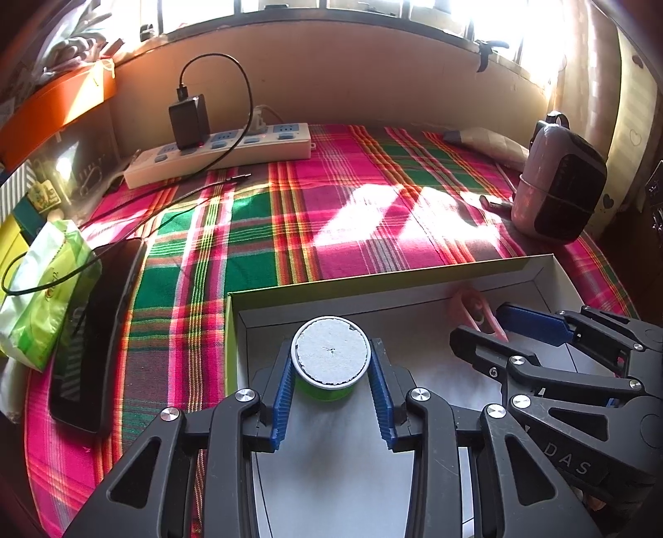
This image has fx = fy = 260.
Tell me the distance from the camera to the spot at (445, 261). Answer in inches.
7.3
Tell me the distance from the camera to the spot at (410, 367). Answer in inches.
5.2
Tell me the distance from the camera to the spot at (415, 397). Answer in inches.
2.9
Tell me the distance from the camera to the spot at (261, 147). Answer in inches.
10.0
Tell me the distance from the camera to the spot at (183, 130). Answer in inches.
9.1
